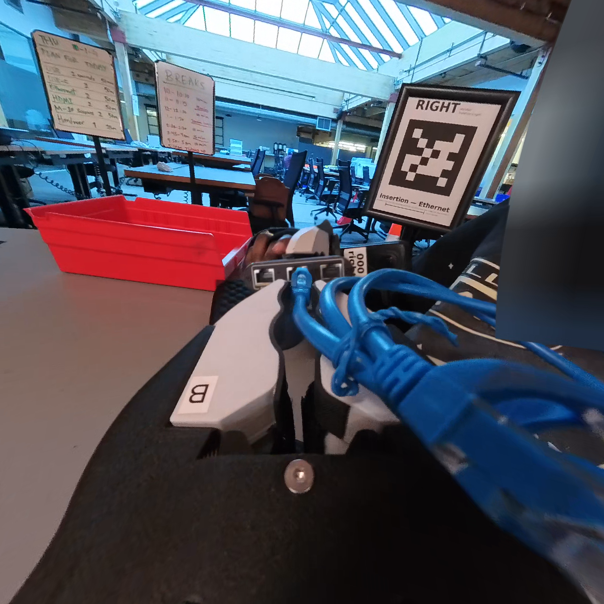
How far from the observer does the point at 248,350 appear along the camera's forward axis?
0.083 metres

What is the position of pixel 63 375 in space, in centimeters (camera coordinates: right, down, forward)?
(-23.5, 7.2, 24.9)

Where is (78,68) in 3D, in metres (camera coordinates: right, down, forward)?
(-0.912, -0.954, 1.035)

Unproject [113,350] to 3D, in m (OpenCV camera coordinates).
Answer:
(-0.213, 0.055, 0.286)

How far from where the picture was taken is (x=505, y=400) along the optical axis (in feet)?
0.172

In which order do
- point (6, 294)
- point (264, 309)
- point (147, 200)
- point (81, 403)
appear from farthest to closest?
point (147, 200)
point (6, 294)
point (81, 403)
point (264, 309)

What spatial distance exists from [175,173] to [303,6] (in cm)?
606.1

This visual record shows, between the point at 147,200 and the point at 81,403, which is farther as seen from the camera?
the point at 147,200

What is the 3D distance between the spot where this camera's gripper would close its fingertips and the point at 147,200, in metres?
0.569

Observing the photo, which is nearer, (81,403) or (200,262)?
(81,403)

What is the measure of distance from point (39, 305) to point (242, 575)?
1.519 feet

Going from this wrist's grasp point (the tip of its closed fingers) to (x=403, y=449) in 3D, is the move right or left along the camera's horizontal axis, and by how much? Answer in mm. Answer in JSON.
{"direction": "right", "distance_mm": 24}

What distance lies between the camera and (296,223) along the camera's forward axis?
398.4 cm

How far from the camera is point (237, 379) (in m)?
0.074

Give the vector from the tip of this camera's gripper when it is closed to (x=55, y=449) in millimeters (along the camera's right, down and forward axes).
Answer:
(-185, 121, 47)

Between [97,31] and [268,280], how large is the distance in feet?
26.360

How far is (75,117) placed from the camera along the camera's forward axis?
3.555ft

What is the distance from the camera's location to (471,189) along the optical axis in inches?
23.69

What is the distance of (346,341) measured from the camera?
83 mm

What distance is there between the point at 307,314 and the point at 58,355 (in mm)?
315

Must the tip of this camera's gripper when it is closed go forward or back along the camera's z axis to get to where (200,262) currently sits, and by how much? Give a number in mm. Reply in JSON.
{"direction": "forward", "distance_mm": 256}

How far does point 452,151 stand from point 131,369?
76.3 centimetres

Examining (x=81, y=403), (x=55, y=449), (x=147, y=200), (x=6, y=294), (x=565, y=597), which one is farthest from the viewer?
(x=147, y=200)

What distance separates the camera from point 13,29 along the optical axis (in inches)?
160.91

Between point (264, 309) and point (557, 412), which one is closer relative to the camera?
point (557, 412)

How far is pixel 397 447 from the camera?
0.192ft

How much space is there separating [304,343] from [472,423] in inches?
11.60
